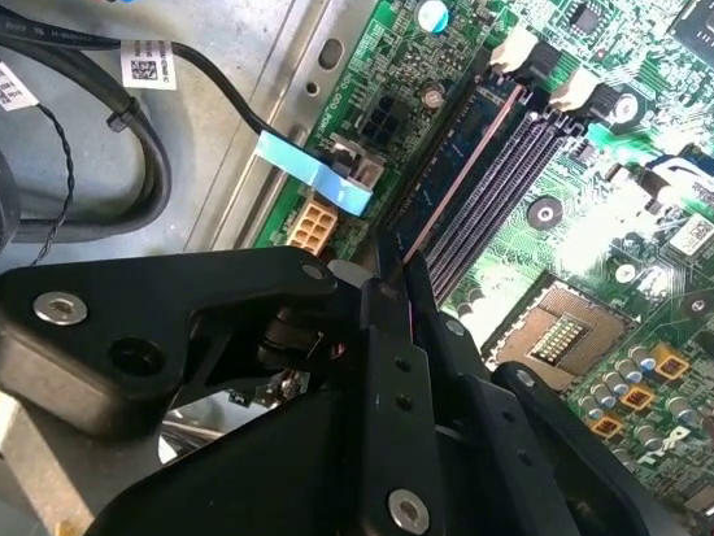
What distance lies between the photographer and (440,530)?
0.062 meters

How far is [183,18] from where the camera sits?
0.156 meters

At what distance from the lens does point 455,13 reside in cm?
14.2

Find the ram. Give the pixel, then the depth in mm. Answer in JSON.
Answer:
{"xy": [467, 162], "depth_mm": 137}

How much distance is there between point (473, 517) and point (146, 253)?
15.8 cm

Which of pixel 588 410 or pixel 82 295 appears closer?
pixel 82 295

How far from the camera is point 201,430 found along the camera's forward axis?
227 millimetres

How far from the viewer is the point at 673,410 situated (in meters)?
0.213

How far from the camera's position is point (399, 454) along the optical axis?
7.0 centimetres

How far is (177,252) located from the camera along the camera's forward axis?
0.193 metres

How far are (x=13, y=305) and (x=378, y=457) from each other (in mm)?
51

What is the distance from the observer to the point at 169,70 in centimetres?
13.8

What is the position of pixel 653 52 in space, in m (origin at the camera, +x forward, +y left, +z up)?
(0.147, -0.086, 0.063)

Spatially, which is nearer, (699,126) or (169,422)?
(699,126)

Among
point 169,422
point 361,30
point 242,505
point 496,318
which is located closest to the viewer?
point 242,505

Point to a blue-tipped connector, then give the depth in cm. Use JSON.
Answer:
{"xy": [312, 174], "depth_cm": 14.4}

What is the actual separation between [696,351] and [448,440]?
163 mm

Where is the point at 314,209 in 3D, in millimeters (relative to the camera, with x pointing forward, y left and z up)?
(158, 13, 18)
